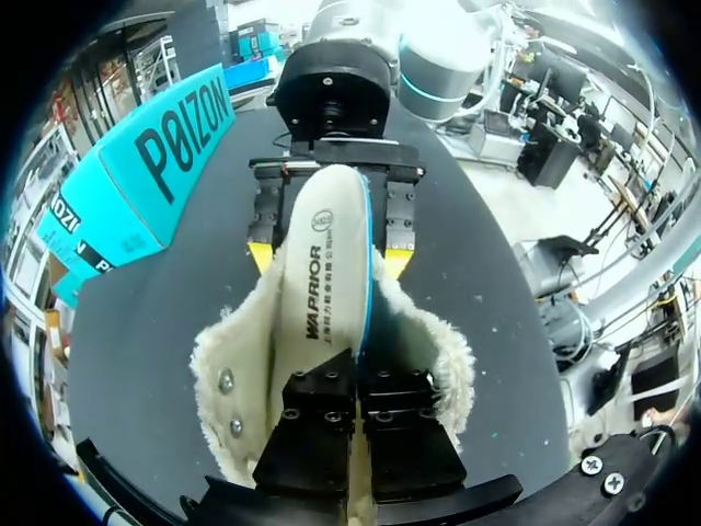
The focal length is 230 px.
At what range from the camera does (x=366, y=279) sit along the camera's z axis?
11.2 cm

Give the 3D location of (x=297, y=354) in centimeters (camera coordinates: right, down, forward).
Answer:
(-3.1, 4.4, 11.2)

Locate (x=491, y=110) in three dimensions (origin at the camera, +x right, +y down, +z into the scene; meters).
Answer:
(1.102, -1.308, 1.321)

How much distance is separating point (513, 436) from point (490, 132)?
6.312ft

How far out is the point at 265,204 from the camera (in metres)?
0.16

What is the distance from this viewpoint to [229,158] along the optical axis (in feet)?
0.96

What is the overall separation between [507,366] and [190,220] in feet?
1.19

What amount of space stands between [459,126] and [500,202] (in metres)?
0.89

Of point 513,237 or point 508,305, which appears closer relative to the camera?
point 508,305

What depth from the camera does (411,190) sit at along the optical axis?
16.1cm

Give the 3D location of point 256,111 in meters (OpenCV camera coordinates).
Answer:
(-0.230, -0.365, 0.406)

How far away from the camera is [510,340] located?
16.3 cm

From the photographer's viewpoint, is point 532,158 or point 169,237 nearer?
point 169,237

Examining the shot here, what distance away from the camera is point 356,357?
4.07 inches

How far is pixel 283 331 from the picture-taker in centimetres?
11.7

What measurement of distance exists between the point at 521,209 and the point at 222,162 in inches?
71.34

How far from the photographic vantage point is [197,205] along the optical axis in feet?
0.78

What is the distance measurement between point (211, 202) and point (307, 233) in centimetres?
19.7

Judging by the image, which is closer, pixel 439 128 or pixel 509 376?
pixel 509 376

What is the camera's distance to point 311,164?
0.16 m

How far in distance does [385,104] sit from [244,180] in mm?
221

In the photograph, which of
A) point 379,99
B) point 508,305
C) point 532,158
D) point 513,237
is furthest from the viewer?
point 532,158

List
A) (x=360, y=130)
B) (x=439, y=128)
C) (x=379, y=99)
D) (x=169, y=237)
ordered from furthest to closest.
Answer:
(x=439, y=128) → (x=169, y=237) → (x=360, y=130) → (x=379, y=99)
